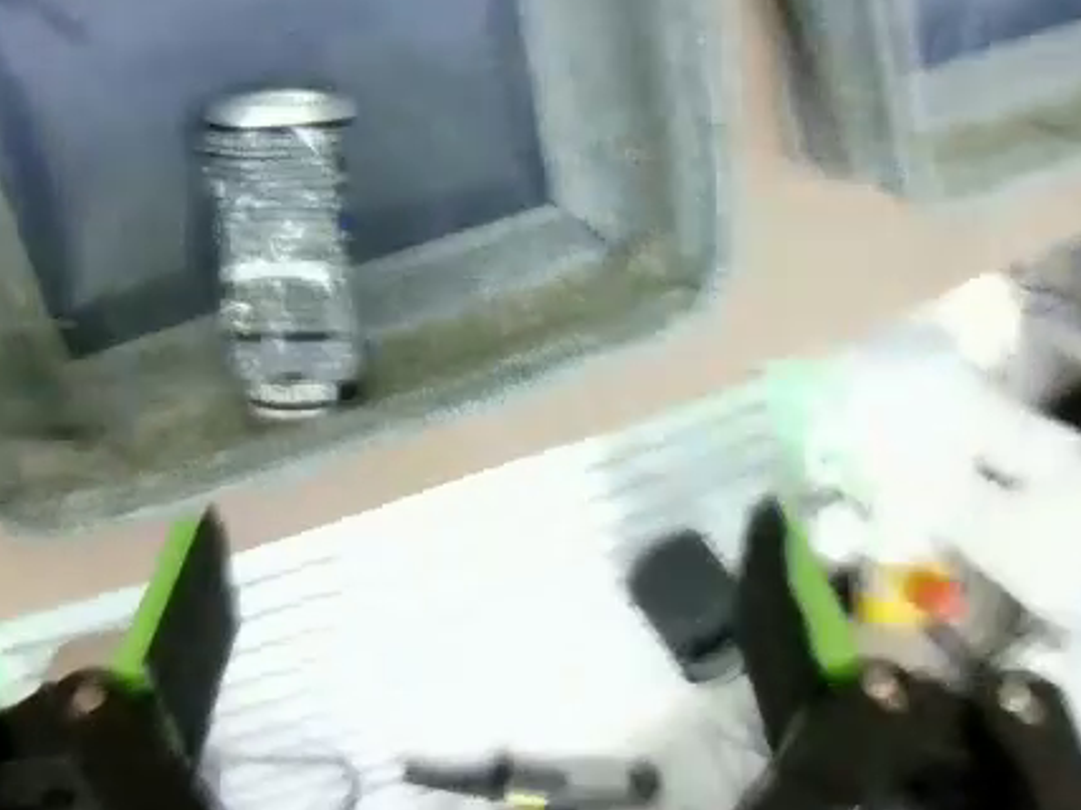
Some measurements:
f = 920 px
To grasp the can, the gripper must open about 44 mm.
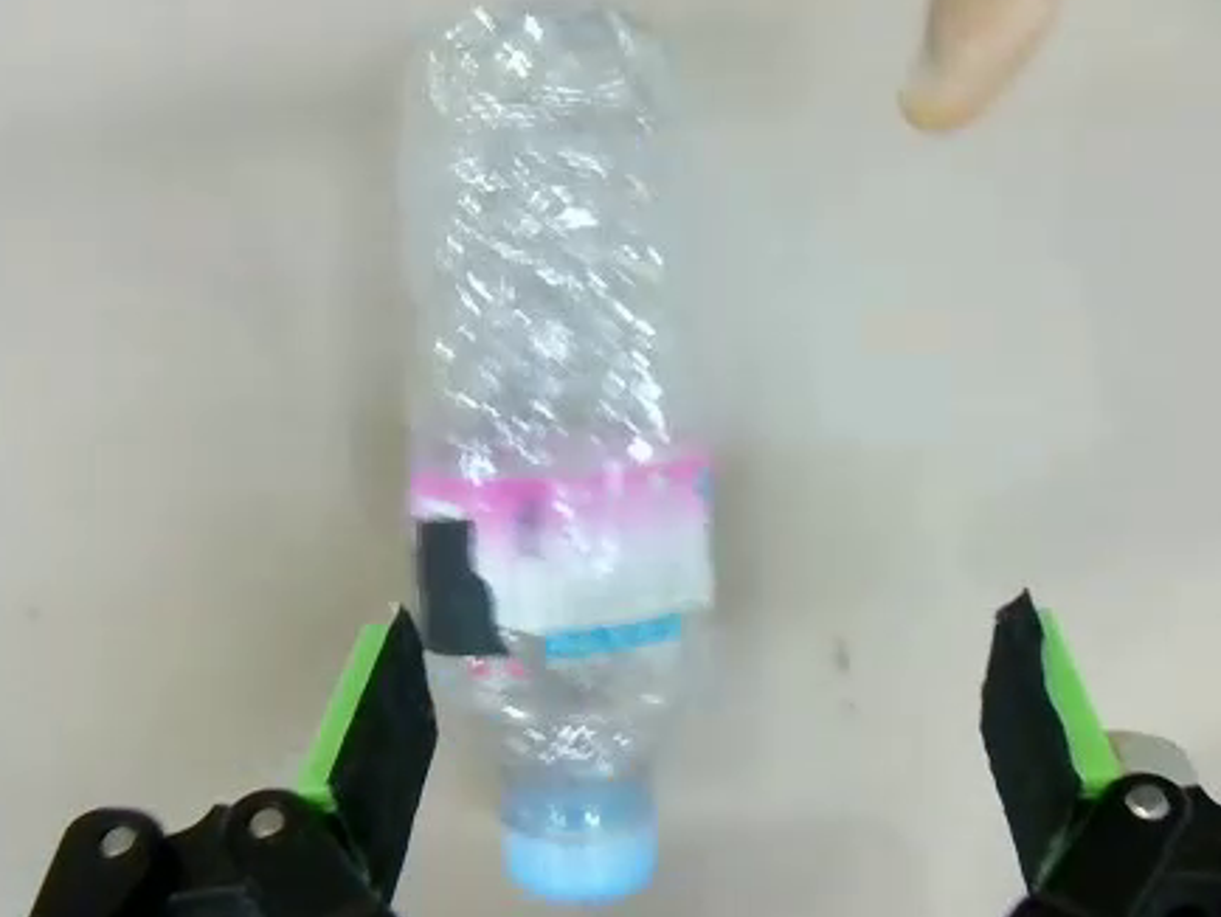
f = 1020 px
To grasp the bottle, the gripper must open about 50 mm.
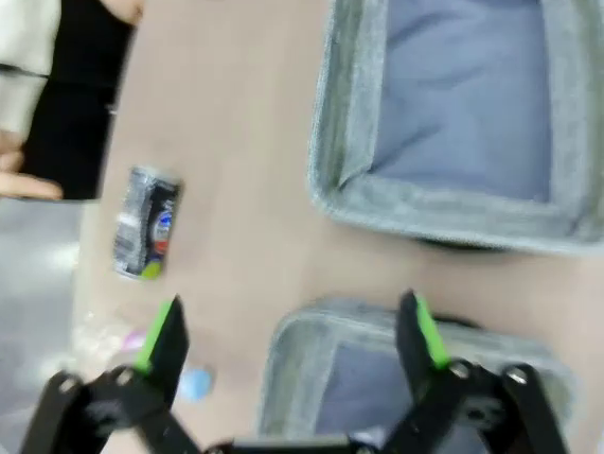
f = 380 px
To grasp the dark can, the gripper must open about 56 mm.
